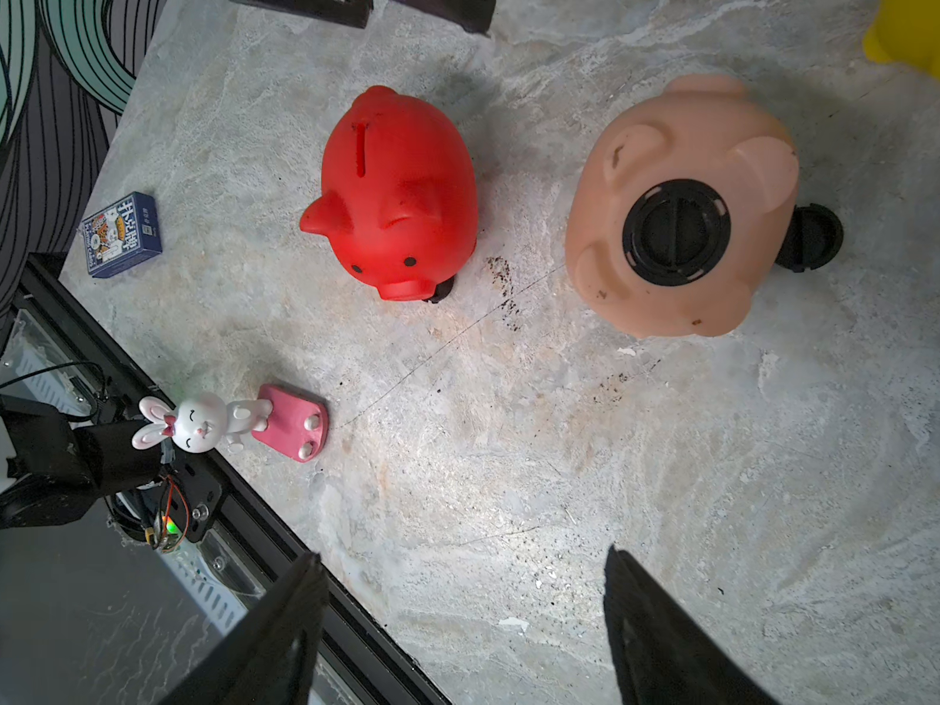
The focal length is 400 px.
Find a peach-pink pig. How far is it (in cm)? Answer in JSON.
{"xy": [677, 154], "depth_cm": 17.3}
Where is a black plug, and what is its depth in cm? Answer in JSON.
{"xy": [677, 233], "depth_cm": 18.1}
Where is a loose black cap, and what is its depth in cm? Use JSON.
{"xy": [806, 239], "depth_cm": 23.7}
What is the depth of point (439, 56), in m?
0.322
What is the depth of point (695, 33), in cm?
26.6
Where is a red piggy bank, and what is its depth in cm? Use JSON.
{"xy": [398, 189], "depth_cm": 22.4}
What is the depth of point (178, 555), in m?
0.406
